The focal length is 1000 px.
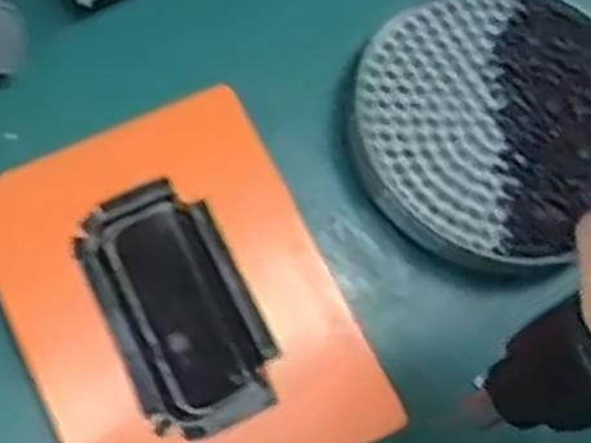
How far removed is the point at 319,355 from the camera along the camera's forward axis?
0.360 meters

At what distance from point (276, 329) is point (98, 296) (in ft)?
0.209

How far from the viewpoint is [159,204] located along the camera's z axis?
37.0 centimetres

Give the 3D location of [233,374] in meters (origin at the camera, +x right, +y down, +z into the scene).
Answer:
(-0.022, 0.054, 0.361)

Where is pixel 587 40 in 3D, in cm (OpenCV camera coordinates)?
(11.3, -7.2, 41.6)

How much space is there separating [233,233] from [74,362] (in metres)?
0.073

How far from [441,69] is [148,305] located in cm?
15.1

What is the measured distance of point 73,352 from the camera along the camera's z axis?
0.341m

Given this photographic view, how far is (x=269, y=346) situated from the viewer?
14.09 inches

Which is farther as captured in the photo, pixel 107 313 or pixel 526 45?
pixel 526 45

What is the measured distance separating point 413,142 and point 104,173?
0.121 m

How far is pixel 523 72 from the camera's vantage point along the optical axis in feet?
1.349

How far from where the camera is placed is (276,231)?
368 mm

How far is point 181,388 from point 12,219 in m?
0.085

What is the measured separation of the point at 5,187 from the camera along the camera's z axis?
352 millimetres

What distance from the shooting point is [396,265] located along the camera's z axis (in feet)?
1.289

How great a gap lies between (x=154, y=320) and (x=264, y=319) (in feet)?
0.130

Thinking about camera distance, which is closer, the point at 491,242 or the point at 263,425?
the point at 263,425

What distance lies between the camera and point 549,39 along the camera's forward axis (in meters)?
0.417

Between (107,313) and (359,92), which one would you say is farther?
(359,92)

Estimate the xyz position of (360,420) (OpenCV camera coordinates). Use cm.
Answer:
(2.1, 6.7, 35.7)
